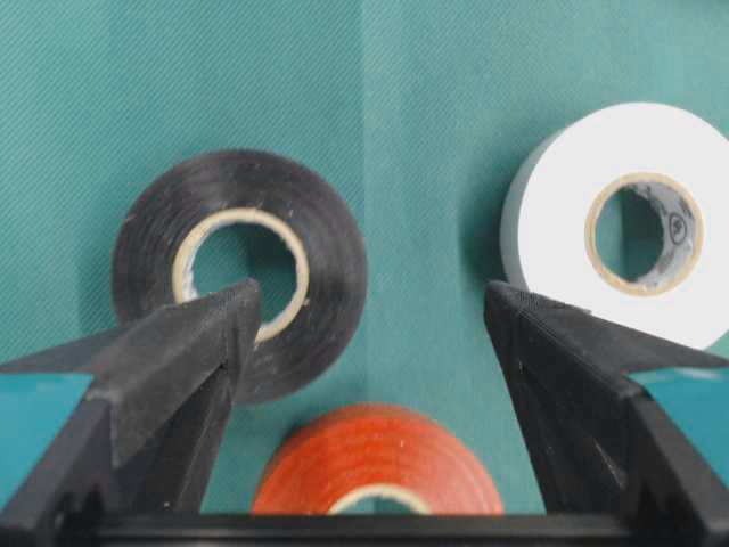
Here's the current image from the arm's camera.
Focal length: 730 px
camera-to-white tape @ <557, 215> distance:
20.7 centimeters
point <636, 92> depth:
23.0 centimeters
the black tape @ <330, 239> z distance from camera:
20.0 centimeters
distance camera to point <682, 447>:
8.6 centimeters
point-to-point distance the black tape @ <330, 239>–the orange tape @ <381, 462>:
6.3 centimeters
